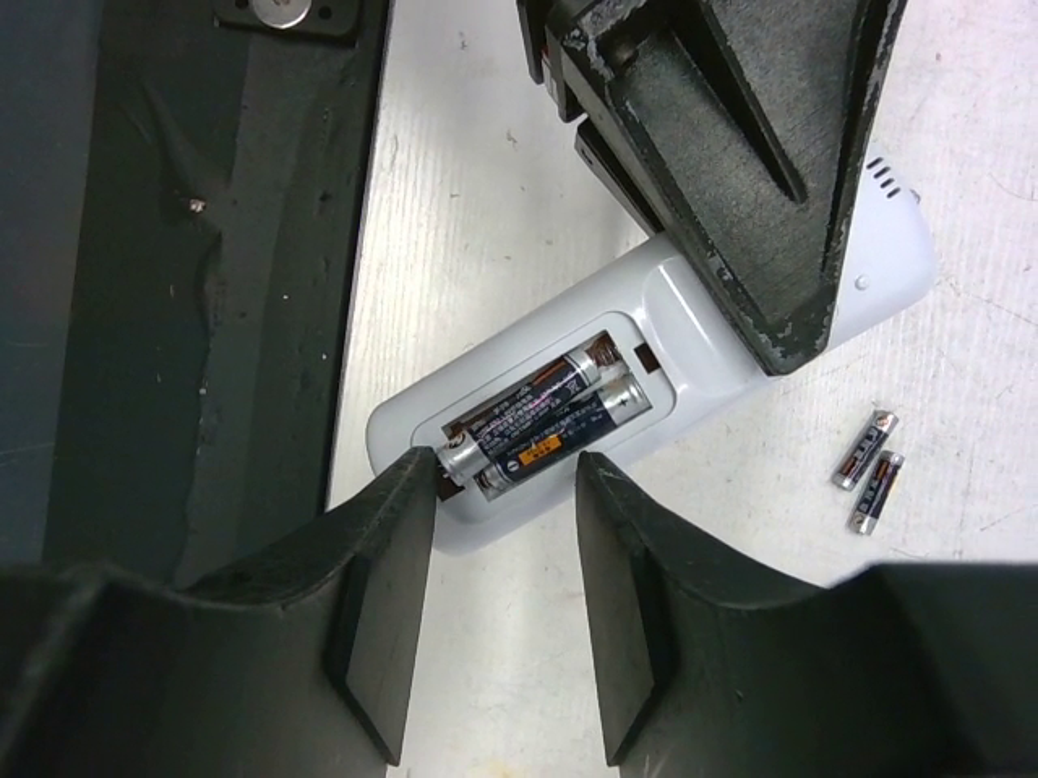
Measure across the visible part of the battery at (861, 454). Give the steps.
Physical span ≈ 4.4 cm
Edges: (840, 487), (890, 411)
Apparent span = √((890 − 840)² + (487 − 411)²) = 91 px
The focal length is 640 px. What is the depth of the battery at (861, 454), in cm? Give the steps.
Depth = focal length × physical span ÷ apparent span = 640 × 4.4 ÷ 91 = 30.9 cm
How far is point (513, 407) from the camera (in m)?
0.147
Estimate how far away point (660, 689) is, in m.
0.069
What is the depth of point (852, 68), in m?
0.125
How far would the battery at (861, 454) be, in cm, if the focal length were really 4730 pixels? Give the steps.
Depth = focal length × physical span ÷ apparent span = 4730 × 4.4 ÷ 91 = 228.7 cm
